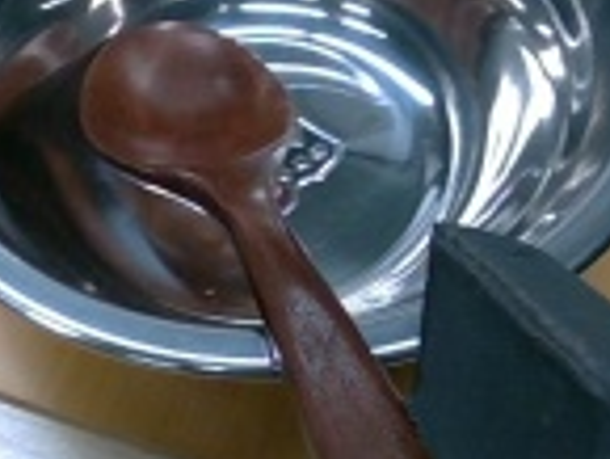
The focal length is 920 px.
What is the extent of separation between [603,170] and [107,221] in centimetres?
8.9

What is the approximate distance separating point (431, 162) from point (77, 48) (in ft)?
0.255

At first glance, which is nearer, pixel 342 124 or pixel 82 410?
pixel 82 410

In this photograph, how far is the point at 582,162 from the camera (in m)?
0.157

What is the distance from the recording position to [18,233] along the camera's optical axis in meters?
0.157

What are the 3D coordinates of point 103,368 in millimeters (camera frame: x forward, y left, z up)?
(173, 39, -27)

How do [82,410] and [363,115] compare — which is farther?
[363,115]

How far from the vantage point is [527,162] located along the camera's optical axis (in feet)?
0.575

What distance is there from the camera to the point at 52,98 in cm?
18.5

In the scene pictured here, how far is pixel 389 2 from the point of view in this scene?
0.202m

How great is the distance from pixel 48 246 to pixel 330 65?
0.077m

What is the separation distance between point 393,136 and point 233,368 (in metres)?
0.095

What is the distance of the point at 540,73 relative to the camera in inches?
7.13

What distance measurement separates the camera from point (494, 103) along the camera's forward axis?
0.188 meters

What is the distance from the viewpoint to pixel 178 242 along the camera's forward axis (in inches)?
7.08

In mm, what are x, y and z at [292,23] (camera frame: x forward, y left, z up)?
(207, 3, 46)

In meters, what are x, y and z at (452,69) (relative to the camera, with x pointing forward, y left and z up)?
(0.196, -0.029, 0.033)

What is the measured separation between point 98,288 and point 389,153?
0.068m

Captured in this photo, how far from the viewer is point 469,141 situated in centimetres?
19.0
